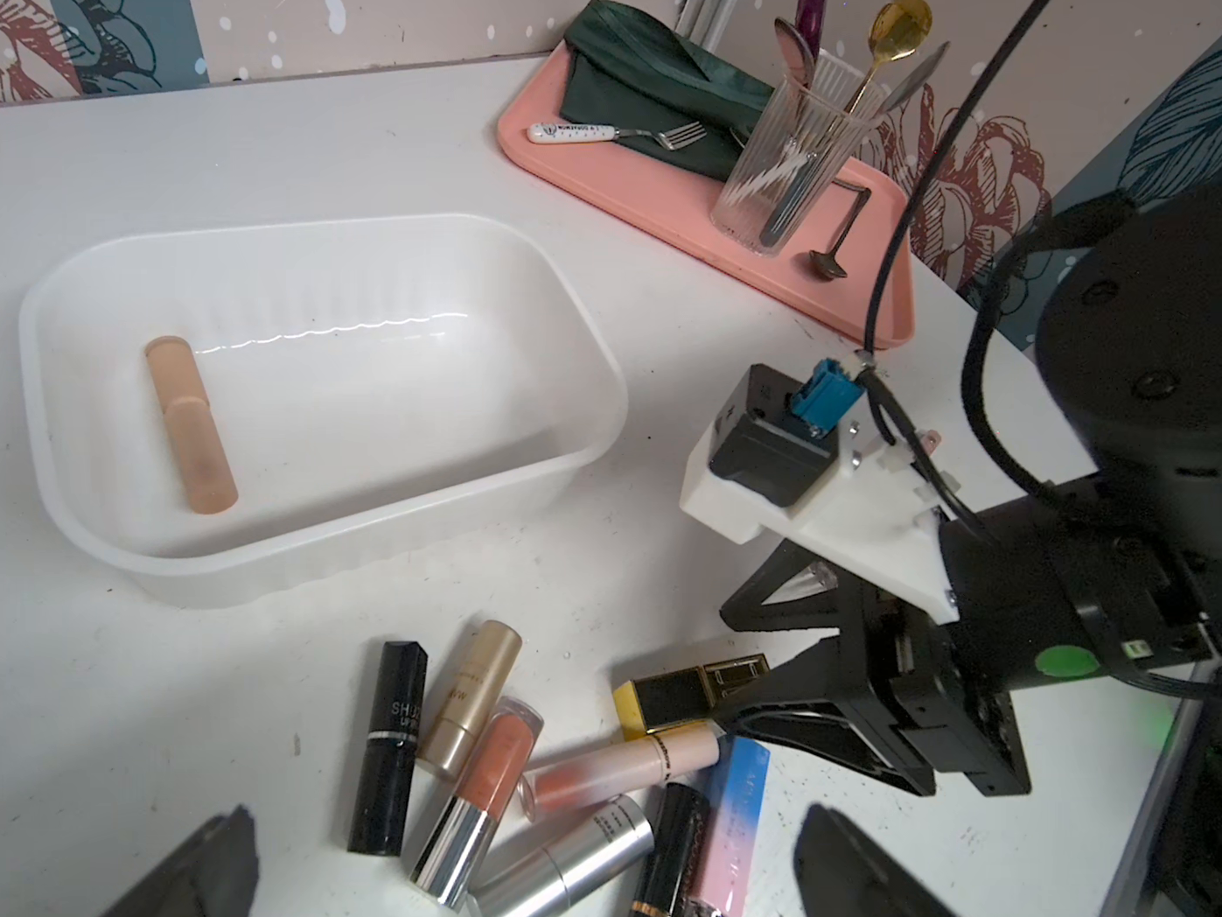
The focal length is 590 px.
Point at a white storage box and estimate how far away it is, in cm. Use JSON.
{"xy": [412, 377], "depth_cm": 34.4}
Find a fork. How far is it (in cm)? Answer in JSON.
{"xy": [680, 136], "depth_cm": 55.3}
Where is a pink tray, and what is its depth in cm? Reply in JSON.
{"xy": [663, 199], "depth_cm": 50.8}
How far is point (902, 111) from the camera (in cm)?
60.7
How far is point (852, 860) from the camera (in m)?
0.08
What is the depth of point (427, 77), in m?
0.51
